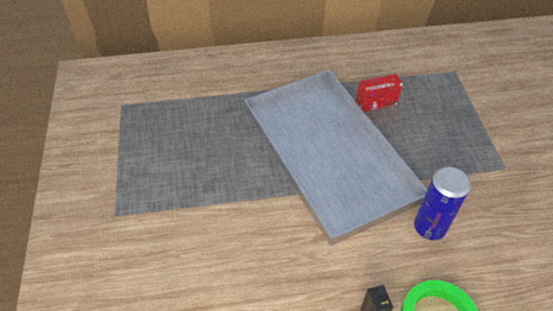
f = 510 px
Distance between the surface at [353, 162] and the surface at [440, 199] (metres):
0.209
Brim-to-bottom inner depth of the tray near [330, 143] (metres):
0.021
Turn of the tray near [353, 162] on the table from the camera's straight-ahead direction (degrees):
27
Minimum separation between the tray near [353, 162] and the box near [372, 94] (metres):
0.009
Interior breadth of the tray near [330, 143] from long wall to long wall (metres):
0.182
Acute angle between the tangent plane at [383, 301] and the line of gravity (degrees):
90
